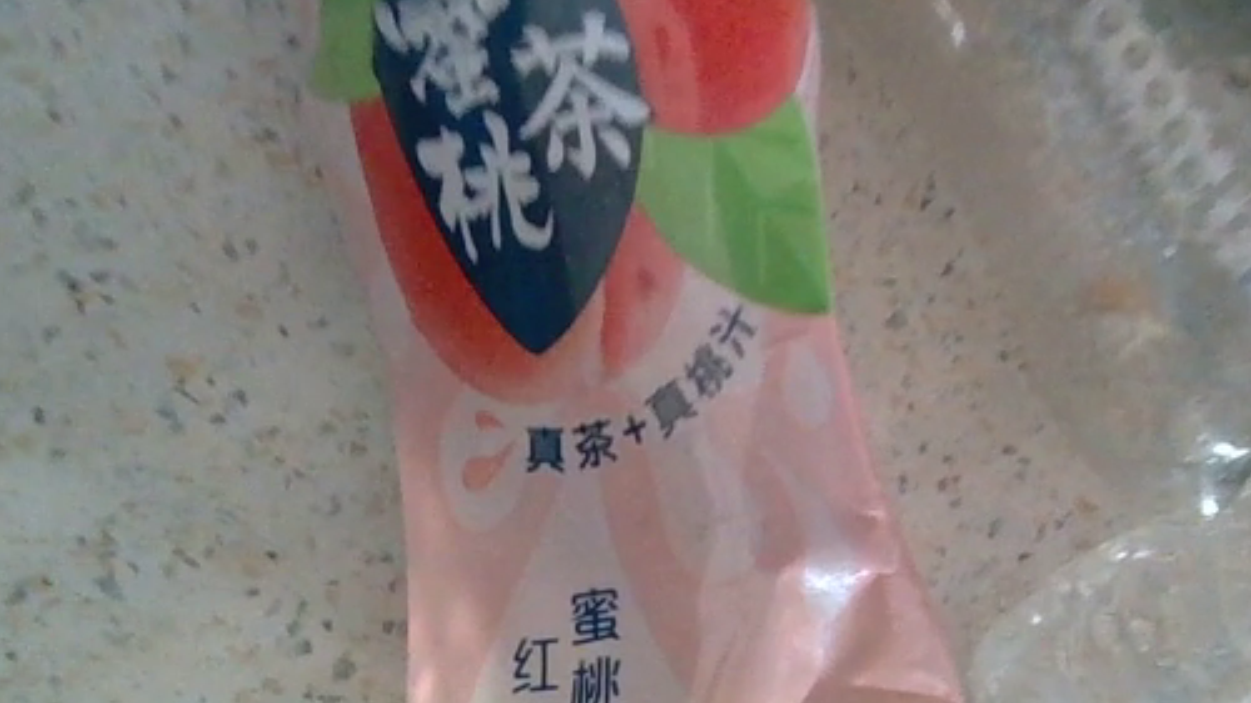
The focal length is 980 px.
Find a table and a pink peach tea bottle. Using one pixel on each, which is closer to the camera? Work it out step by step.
Table: at (106, 354), depth ~ 14.7 cm
Pink peach tea bottle: at (631, 554), depth ~ 10.5 cm
Depths: 10.5 < 14.7
Answer: pink peach tea bottle
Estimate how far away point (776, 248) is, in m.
0.112
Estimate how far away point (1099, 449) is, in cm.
19.1
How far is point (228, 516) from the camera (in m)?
0.150
